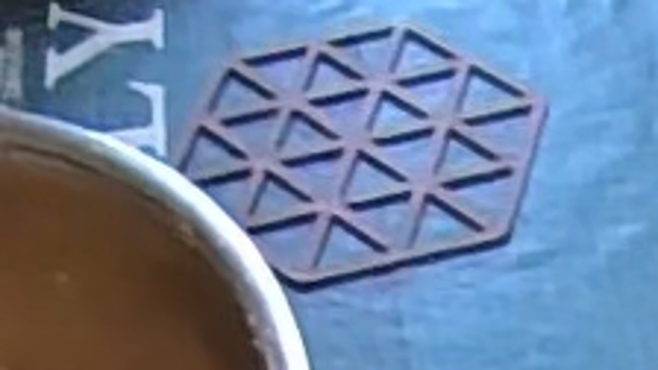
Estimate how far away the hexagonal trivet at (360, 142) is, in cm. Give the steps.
Edge pixels: (185, 174), (539, 98)
Physical size ≈ 13.1 cm
Apparent size = √((539 − 185)² + (174 − 98)²) = 362 px
Focal length ≈ 1670 px
Depth = focal length × physical size ÷ apparent size = 1670 × 13.1 ÷ 362 = 60.4 cm
